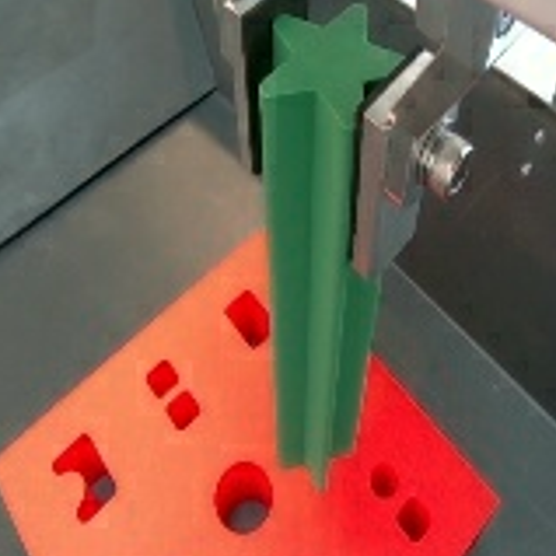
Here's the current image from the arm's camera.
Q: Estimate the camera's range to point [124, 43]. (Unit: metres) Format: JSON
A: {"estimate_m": 0.544}
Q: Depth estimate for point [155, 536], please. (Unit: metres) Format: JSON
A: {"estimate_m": 0.325}
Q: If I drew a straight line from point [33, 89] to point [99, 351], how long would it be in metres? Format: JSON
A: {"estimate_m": 0.198}
